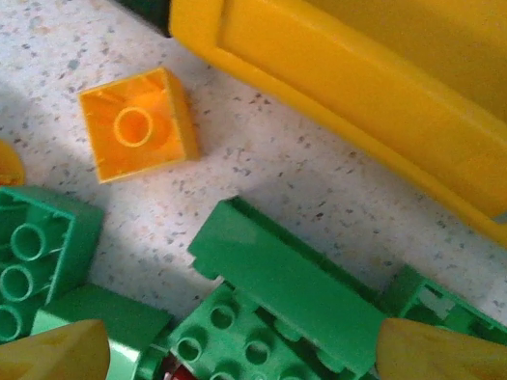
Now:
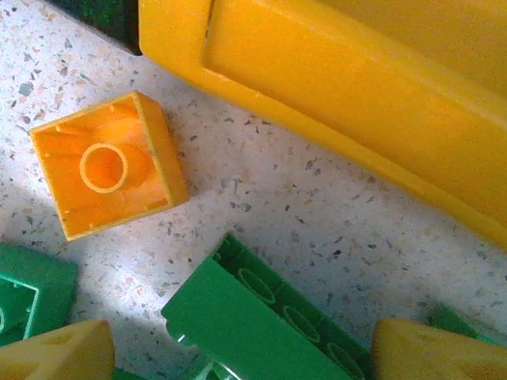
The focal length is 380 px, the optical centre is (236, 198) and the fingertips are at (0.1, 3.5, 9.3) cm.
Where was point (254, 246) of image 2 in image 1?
[251, 204]
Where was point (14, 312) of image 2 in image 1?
[52, 241]
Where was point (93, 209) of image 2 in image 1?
[122, 159]
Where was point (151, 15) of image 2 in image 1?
[180, 6]
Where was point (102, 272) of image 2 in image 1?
[123, 220]
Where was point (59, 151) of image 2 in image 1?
[99, 111]
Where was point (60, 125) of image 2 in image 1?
[102, 90]
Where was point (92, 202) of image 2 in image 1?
[121, 153]
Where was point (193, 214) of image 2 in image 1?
[202, 175]
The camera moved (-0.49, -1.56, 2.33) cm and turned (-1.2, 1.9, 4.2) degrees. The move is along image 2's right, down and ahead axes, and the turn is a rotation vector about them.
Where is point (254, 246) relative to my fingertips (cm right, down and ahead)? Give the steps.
Match in image 1: (251, 204)
Lens distortion: small
Corrected for the turn = (251, 204) rotated by (1.2, -1.9, -4.2) degrees = (239, 195)
Parallax in y = 195 − 246 = -51 px
Pixels from centre = 195 − 198 = -3 px
Depth = (focal length × move down − pixels from centre × move ahead) ÷ parallax = (380 × (-1.56) − (-3) × 2.33) ÷ (-51) = (-592.8 − (-6.99)) ÷ (-51) = -585.81 ÷ (-51) = 11.5 cm
Right of the camera = (x − centre x) × depth ÷ focal length = (254 − 236) × 11.5 ÷ 380 = 0.5 cm
Down from the camera = (y − centre y) × depth ÷ focal length = (246 − 198) × 11.5 ÷ 380 = 1.5 cm
From the fingertips = (right, down, depth) − fingertips = (0.5, 1.5, 11.5) − (0.1, 3.5, 9.3) = (0.4, -2.0, 2.2) cm
Between the fingers? no
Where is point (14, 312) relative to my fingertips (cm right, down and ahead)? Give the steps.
Match in image 1: (52, 241)
Lens distortion: small
Corrected for the turn = (52, 241) rotated by (1.2, -1.9, -4.2) degrees = (40, 248)
Parallax in y = 248 − 312 = -64 px
Pixels from centre = 248 − 198 = 50 px
Depth = (focal length × move down − pixels from centre × move ahead) ÷ parallax = (380 × (-1.56) − 50 × 2.33) ÷ (-64) = (-592.8 − 116.5) ÷ (-64) = -709.3 ÷ (-64) = 11.1 cm
Right of the camera = (x − centre x) × depth ÷ focal length = (14 − 236) × 11.1 ÷ 380 = -6.5 cm
Down from the camera = (y − centre y) × depth ÷ focal length = (312 − 198) × 11.1 ÷ 380 = 3.3 cm
From the fingertips = (right, down, depth) − fingertips = (-6.5, 3.3, 11.1) − (0.1, 3.5, 9.3) = (-6.6, -0.2, 1.8) cm
Between the fingers? no
